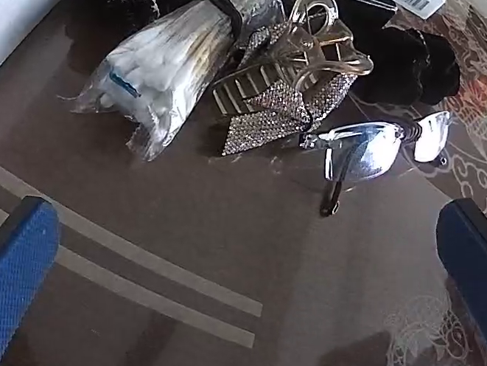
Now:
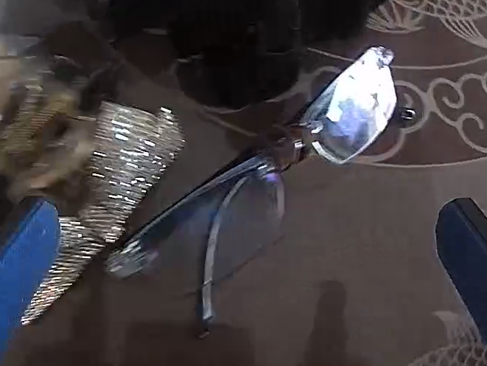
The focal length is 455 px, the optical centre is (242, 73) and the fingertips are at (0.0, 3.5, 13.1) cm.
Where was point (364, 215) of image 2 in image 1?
[412, 198]
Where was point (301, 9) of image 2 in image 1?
[421, 69]
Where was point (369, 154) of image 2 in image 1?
[420, 169]
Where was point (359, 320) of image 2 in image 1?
[398, 255]
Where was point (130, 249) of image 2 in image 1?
[322, 136]
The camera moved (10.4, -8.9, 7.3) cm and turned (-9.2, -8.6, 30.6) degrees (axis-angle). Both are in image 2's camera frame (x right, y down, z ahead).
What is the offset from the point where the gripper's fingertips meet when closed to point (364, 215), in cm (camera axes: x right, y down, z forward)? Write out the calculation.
In image 1: (412, 198)
Lens distortion: significant, but it mostly cancels in the depth
Without the rotation = (412, 198) rotated by (9.2, 8.6, -30.6) degrees = (513, 4)
Disparity in y = 4 - 215 = -211 px
Pixels from centre = 4 - 73 = -69 px
Depth = (focal length * move down - pixels from centre * move ahead) / disparity = (455 * (-8.9) - (-69) * 7.3) / (-211) = (-4049.5 - (-503.7)) / (-211) = -3545.8 / (-211) = 16.8 cm
Right of the camera ~ 4.8 cm
Down from the camera ~ 5.6 cm
From the fingertips = (right, down, depth) - fingertips = (4.8, 5.6, 16.8) - (0.0, 3.5, 13.1) = (4.8, 2.1, 3.7) cm
Would closing now pinch that exact spot? no
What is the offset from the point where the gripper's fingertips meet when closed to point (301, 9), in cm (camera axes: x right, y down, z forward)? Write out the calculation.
In image 1: (421, 69)
Lens distortion: too large to triangulate
Estimated depth ~ 18.2 cm
Right of the camera = (x - centre x) * depth / focal length = (301 - 242) * 18.2 / 455 = 2.4 cm
Down from the camera = (y - centre y) * depth / focal length = (9 - 73) * 18.2 / 455 = -2.6 cm
From the fingertips = (right, down, depth) - fingertips = (2.4, -2.6, 18.2) - (0.0, 3.5, 13.1) = (2.4, -6.1, 5.1) cm
Would closing now pinch that exact spot? no
